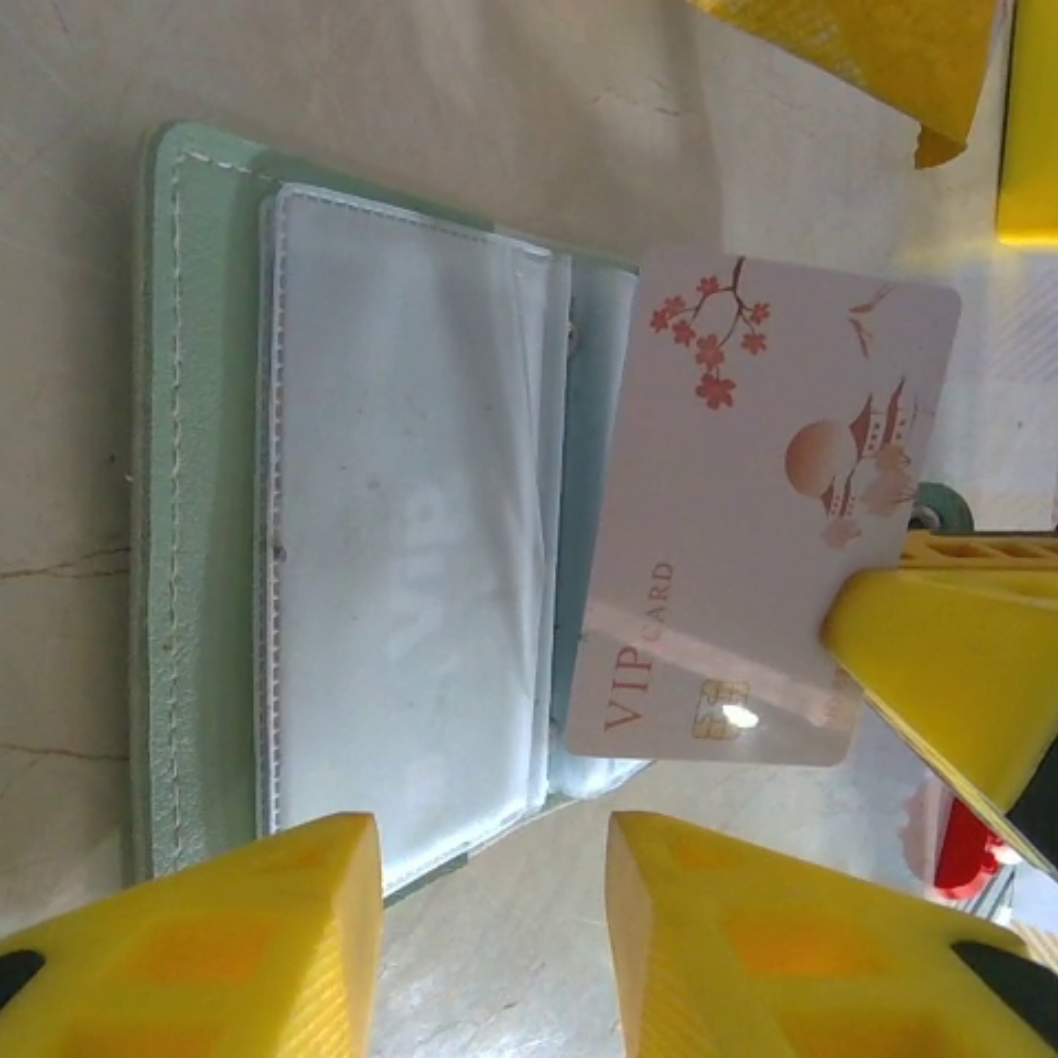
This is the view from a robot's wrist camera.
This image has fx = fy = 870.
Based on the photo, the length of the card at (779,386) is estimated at 0.09 m.
